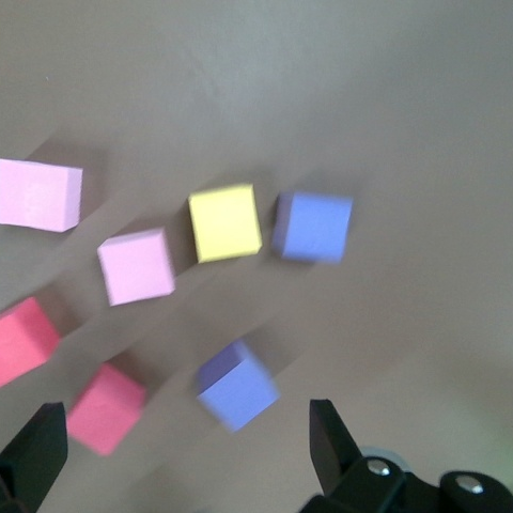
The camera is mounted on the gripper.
If the end effector should aim straight at the pale pink cube at 135,259, what in-plane move is needed? Don't use digits. -> six centimetres to the left, three centimetres up
The pink block at 18,339, left or right of the fingertips, and how much? Don't use digits. -> eighteen centimetres to the left
Given the gripper's current pointing direction, how far ahead of the fingertips is the purple cube at 237,389? Don't use digits. -> twenty-six centimetres
